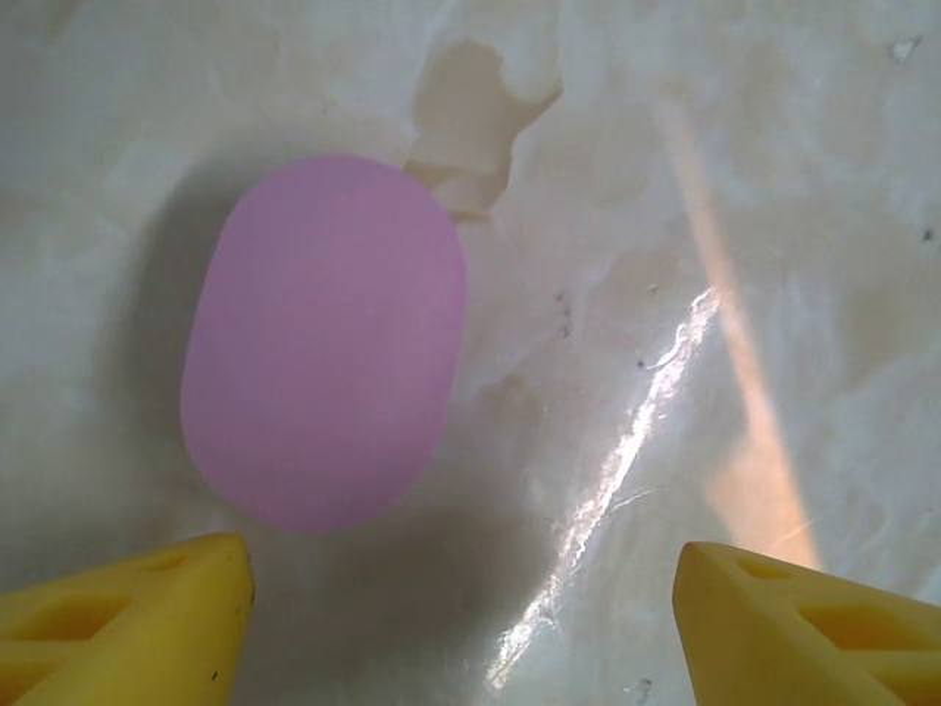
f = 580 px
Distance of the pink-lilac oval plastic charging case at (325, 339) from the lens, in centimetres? 8.8
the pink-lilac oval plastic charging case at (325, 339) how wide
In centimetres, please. 4.0
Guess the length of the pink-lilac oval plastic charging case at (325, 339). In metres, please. 0.058
